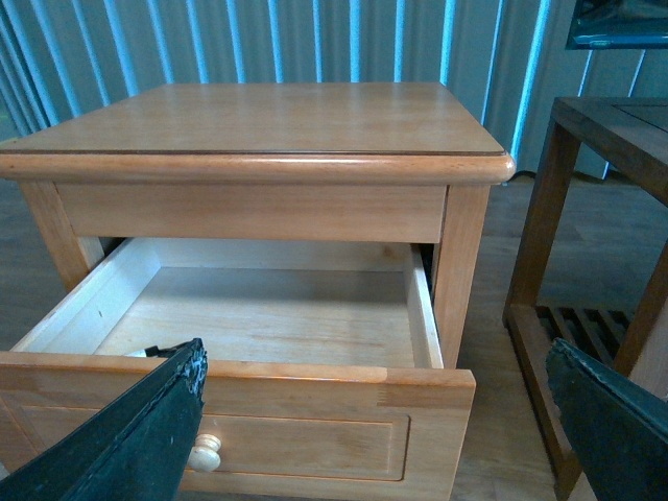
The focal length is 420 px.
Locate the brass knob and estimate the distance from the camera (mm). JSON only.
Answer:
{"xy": [206, 452], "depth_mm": 285}

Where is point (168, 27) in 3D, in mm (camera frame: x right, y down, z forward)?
(-568, -779, 1405)

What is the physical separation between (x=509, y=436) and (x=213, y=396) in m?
0.54

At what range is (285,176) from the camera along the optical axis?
0.36 meters

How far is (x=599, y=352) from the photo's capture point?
71.8 centimetres

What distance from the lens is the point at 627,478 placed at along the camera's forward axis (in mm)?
76

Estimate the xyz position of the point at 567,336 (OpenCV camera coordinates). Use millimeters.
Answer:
(426, 149, 757)

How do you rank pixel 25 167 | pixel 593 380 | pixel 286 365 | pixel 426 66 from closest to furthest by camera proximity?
pixel 593 380 < pixel 286 365 < pixel 25 167 < pixel 426 66

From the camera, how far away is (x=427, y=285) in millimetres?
439

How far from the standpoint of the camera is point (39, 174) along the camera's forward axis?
1.239ft

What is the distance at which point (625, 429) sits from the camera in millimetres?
76

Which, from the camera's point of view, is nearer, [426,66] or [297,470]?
[297,470]

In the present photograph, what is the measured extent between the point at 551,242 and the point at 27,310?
1.12 m

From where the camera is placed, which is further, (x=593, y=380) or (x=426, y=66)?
(x=426, y=66)

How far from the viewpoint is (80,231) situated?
1.385 feet

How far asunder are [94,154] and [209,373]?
0.782 feet

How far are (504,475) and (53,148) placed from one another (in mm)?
686

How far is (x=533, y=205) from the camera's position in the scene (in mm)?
718
